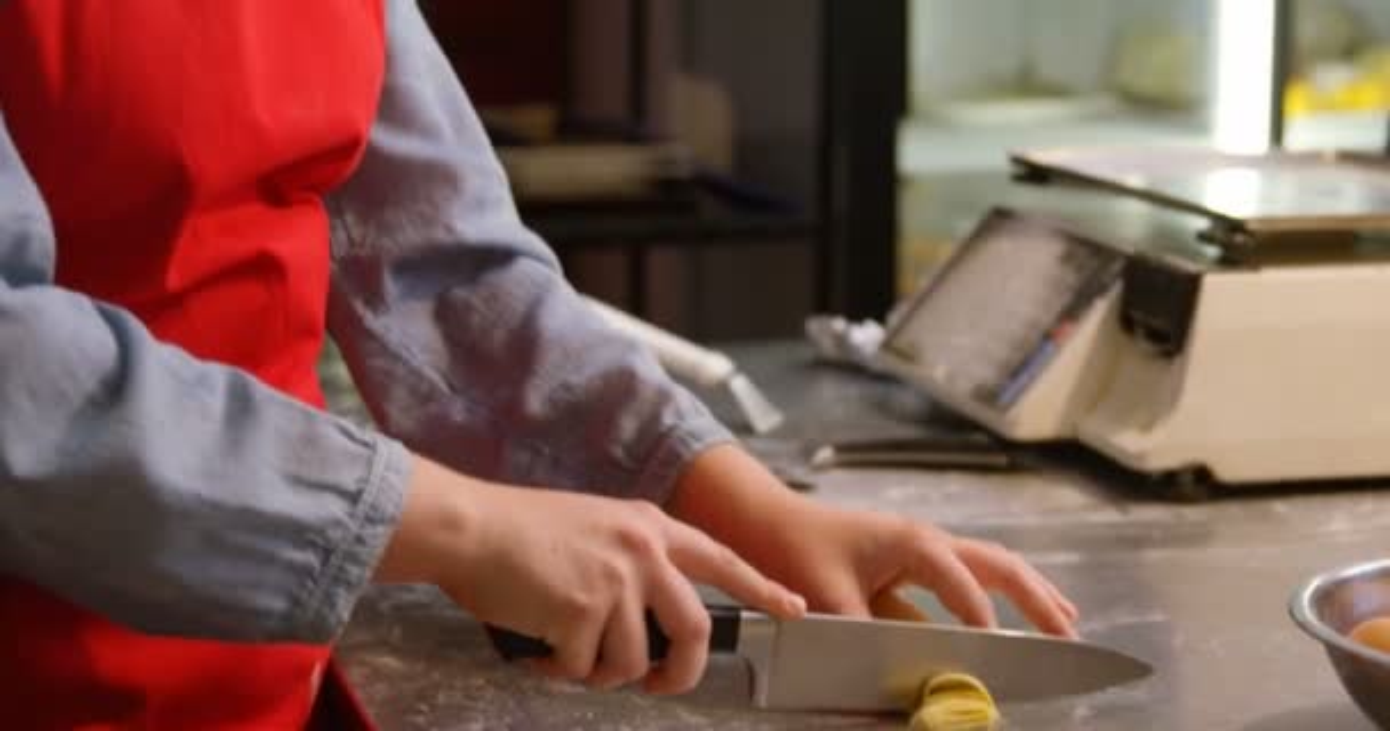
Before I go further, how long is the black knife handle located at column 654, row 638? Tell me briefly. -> 0.4 feet end to end.
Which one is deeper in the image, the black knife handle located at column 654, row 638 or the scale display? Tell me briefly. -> Probably the scale display.
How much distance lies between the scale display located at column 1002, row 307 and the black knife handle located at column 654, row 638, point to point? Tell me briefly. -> roughly 2.5 feet
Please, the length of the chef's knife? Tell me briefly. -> 1.1 feet or so.
